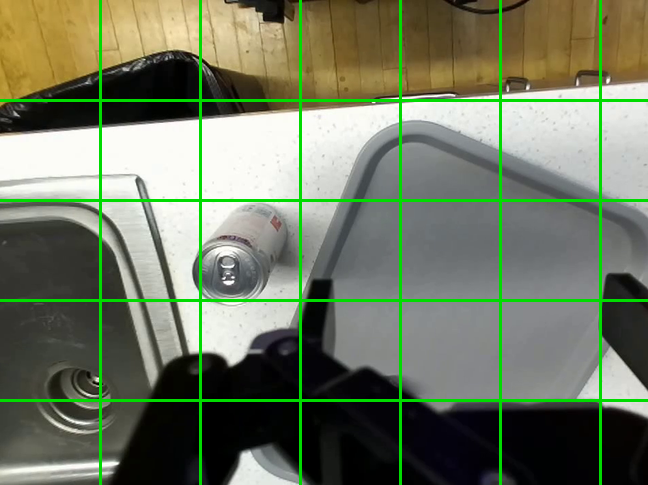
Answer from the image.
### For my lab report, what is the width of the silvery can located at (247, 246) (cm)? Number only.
5.3

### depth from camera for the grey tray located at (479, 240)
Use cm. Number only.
47.7

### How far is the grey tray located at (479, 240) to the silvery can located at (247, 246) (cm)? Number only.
22.2

